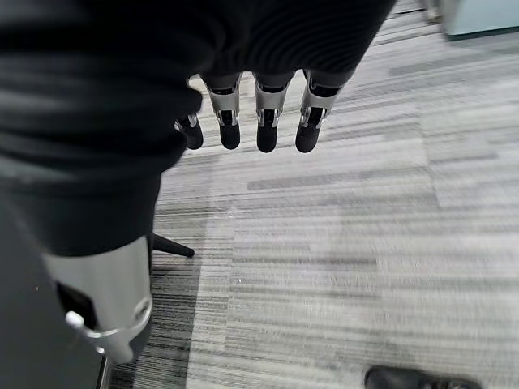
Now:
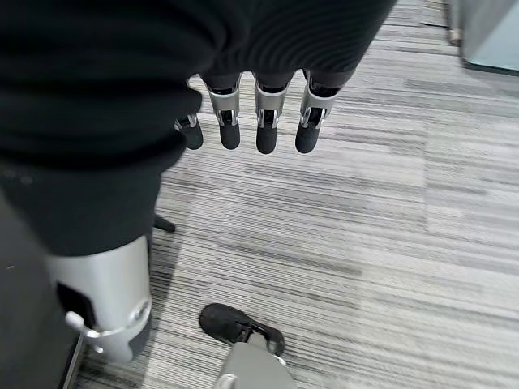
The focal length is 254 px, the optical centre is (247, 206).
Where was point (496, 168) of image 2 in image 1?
[504, 128]
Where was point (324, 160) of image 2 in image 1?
[321, 161]
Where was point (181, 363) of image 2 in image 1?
[214, 377]
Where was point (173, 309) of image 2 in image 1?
[201, 329]
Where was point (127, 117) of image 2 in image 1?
on the gripper
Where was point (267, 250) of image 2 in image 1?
[279, 257]
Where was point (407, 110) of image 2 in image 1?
[395, 96]
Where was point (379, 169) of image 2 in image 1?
[376, 158]
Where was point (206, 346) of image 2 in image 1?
[235, 357]
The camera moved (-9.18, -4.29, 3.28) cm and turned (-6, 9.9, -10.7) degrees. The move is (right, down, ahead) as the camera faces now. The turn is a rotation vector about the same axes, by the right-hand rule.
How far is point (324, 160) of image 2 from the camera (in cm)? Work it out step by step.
In image 1: (321, 161)
Lens distortion: small
With the camera's turn undone = (321, 161) rotated by (6, -9.9, 10.7) degrees = (286, 146)
Shift in x = 286 - 324 = -38 px
Pixels from centre = 286 - 247 = 39 px
Depth = (focal length · move right - pixels from centre · move ahead) / shift = (254 · (-9.18) - 39 · 3.28) / (-38) = (-2331.72 - 127.92) / (-38) = -2459.64 / (-38) = 64.7 cm
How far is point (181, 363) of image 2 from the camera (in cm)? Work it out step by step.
In image 1: (214, 377)
Lens distortion: small
With the camera's turn undone = (214, 377) rotated by (6, -9.9, 10.7) degrees = (143, 335)
Shift in x = 143 - 181 = -38 px
Pixels from centre = 143 - 247 = -104 px
Depth = (focal length · move right - pixels from centre · move ahead) / shift = (254 · (-9.18) - (-104) · 3.28) / (-38) = (-2331.72 - (-341.12)) / (-38) = -1990.6 / (-38) = 52.4 cm
